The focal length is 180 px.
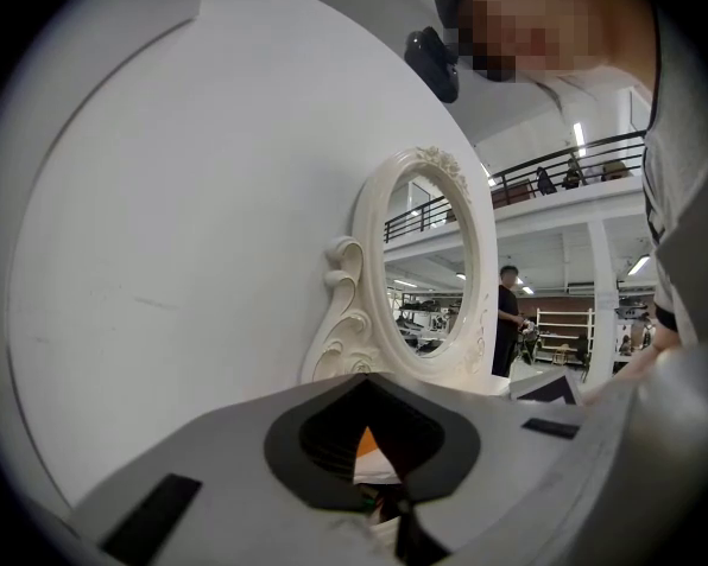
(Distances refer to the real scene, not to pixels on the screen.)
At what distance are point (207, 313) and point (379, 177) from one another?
0.395 m

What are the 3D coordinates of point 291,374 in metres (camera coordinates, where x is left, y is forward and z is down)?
(0.104, 0.270, 0.153)

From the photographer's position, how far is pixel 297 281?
283 millimetres

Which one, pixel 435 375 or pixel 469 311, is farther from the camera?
pixel 469 311

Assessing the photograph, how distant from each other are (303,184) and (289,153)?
6.9 centimetres

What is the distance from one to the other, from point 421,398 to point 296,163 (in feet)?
1.219

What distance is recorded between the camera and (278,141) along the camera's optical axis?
0.267 m

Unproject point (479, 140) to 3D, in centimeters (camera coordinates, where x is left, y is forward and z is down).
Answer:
(-202.5, 210.8, -233.5)

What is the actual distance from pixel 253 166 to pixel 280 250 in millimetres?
156

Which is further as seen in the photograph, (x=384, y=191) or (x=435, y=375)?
(x=435, y=375)

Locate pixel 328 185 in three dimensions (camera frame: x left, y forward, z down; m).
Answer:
(0.048, 0.315, -0.185)

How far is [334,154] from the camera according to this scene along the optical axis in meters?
0.323

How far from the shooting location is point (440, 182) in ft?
1.661

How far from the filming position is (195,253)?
20.8cm

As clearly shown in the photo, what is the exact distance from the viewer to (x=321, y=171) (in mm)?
308

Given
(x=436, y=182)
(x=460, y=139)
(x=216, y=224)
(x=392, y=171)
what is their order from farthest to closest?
(x=460, y=139) → (x=436, y=182) → (x=392, y=171) → (x=216, y=224)

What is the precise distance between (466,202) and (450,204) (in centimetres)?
5.5

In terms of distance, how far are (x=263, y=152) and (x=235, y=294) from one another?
24.8 cm

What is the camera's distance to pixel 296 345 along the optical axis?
0.909 feet

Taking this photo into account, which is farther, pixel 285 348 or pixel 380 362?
pixel 380 362

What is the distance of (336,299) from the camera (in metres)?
0.308

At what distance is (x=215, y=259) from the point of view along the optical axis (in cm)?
22.3

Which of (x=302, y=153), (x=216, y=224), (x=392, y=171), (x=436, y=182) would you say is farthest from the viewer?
(x=436, y=182)
